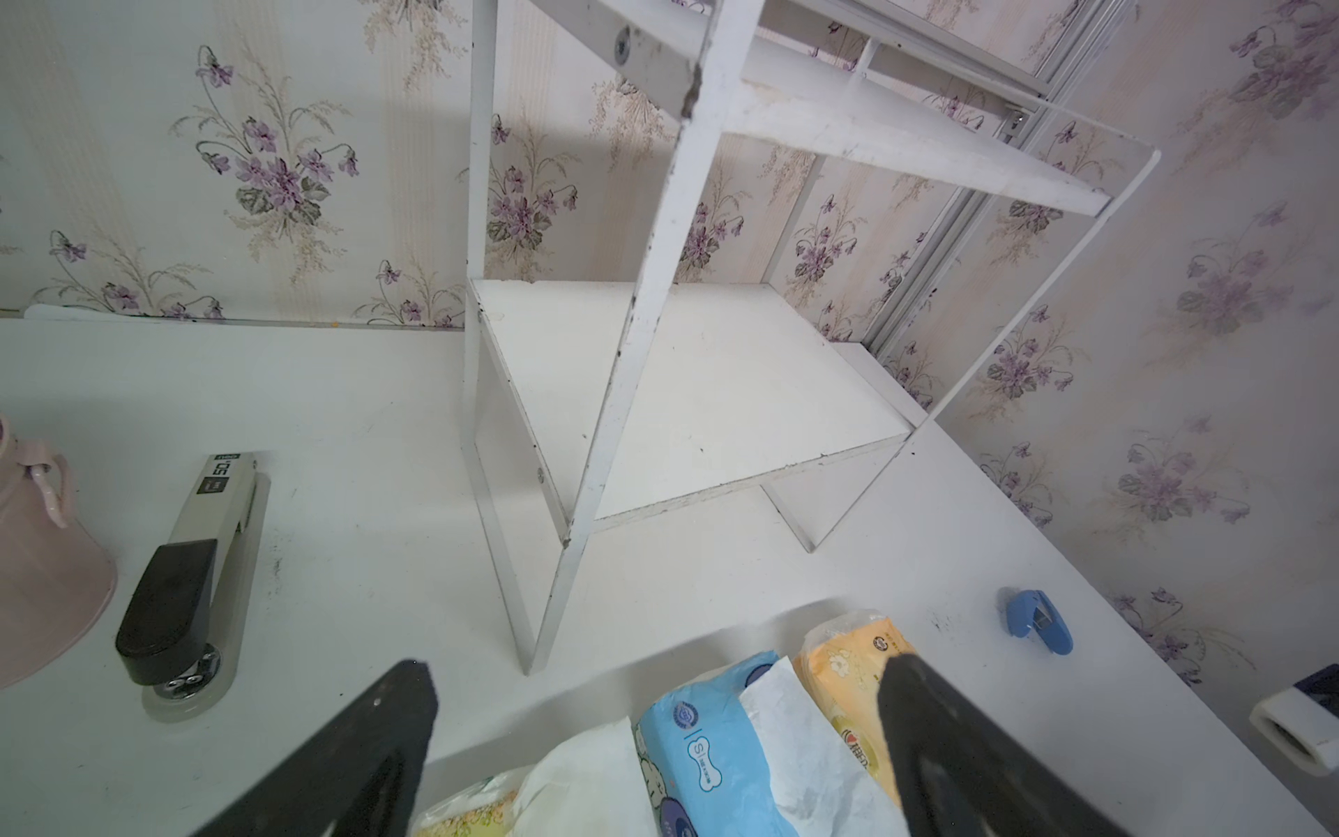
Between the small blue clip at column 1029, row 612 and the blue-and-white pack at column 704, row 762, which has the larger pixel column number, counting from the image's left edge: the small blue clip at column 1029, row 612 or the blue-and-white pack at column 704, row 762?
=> the small blue clip
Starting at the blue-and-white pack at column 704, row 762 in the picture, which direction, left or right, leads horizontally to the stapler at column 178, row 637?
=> left
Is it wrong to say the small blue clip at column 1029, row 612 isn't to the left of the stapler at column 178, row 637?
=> no
